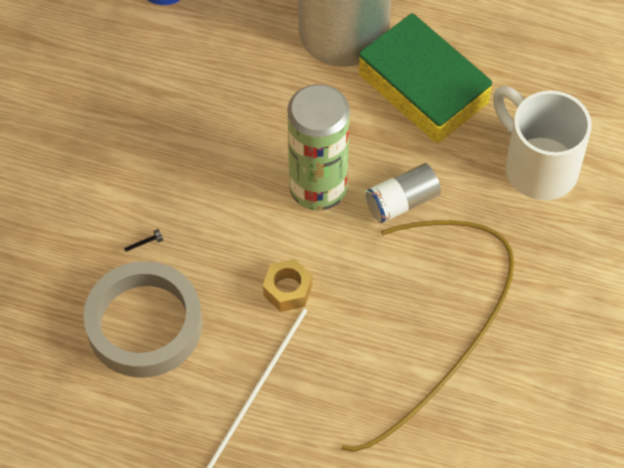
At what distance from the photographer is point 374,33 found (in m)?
1.54

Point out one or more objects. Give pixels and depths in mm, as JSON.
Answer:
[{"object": "battery", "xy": [403, 192], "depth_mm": 1464}, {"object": "can", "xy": [318, 146], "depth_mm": 1390}]

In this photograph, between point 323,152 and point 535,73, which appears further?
point 535,73

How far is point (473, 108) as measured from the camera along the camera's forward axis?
1526 millimetres

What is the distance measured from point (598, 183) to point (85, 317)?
48.1 centimetres

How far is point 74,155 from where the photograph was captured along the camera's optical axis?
4.989ft

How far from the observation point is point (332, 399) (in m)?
1.40

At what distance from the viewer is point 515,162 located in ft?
4.83

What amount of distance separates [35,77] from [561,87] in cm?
49.9

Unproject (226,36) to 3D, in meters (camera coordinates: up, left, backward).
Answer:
(0.191, 0.082, -1.585)

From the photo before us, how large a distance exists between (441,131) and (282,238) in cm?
17.8

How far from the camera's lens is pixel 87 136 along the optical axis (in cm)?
153.1

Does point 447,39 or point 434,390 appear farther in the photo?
point 447,39

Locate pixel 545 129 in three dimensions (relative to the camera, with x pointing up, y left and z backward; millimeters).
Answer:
(96, -215, -1510)

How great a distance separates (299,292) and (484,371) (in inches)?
6.83

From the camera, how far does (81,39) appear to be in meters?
1.58

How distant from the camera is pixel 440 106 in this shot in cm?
150.3
